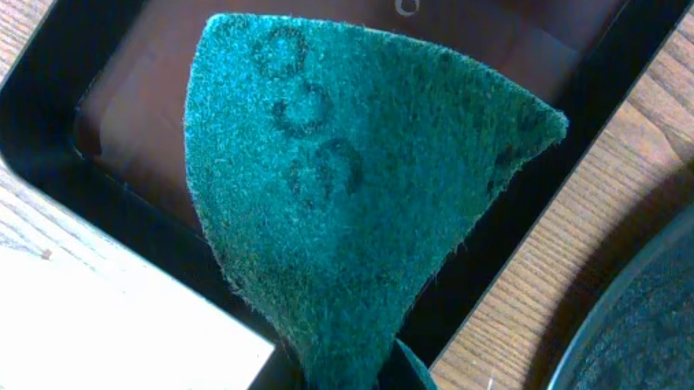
Where along the depth axis is pixel (648,29), counting from the camera? In cm, please. Answer: I'd say 17.1 centimetres.
distance from camera to pixel (59,17)? In cm, please. Answer: It's 15.0 centimetres away.
Tell me the distance from the camera to pixel (11,252). In cm, please. Answer: The depth is 19.7 centimetres.
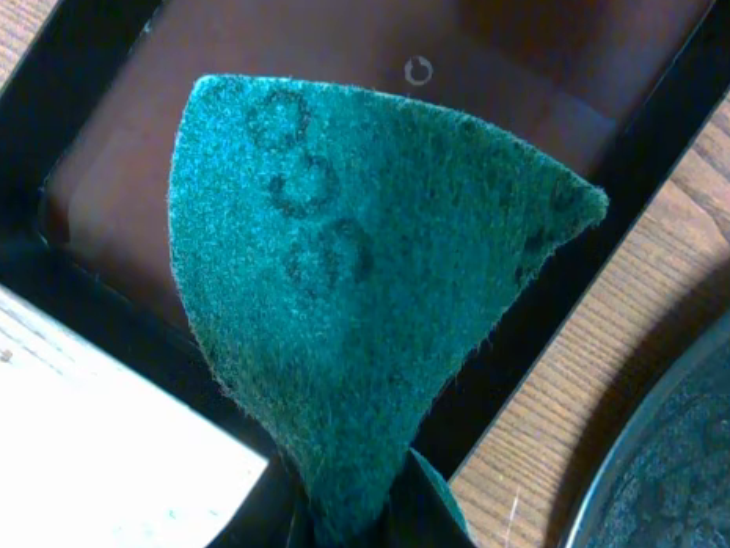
Where along the depth axis is pixel (46,390), counting from the camera? In cm, please. Answer: I'd say 19.7 centimetres.
distance from camera to pixel (578,195)? In cm, please. Answer: It's 7.3 centimetres away.
Tell me the distance from the camera to pixel (3,471). In cm, please. Answer: The depth is 19.8 centimetres.
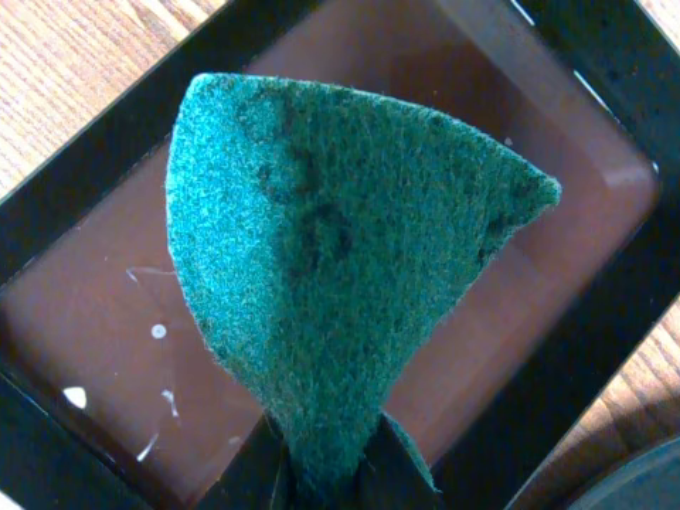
Where along the depth axis is pixel (94,312), counting from the camera? In cm, please. Answer: I'd say 16.6 centimetres.
distance from camera to pixel (561,97)? In cm, please. Answer: It's 20.8 centimetres away.
Tell me the distance from the camera to pixel (267,97). In cm, please. Answer: The depth is 6.8 centimetres.
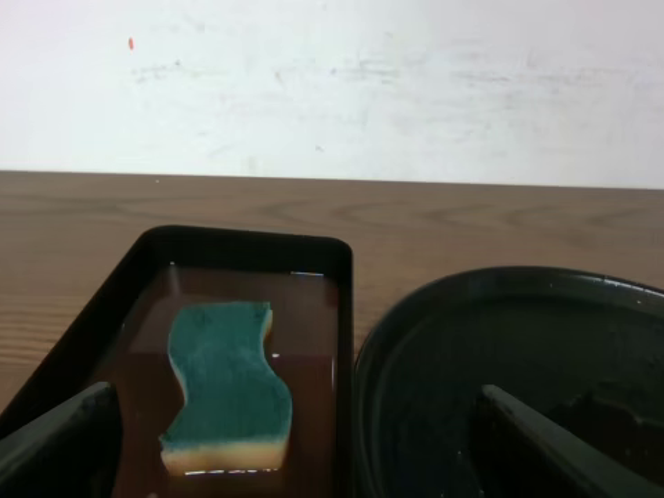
Where along the depth axis is pixel (443,441), counting from the camera? In cm, please. Answer: I'd say 27.8 centimetres.
distance from camera to pixel (266,339)? In cm, please. Answer: It's 33.7 centimetres away.
Tell me the distance from the camera to pixel (631,198). In cm, please. Answer: The depth is 62.3 centimetres.
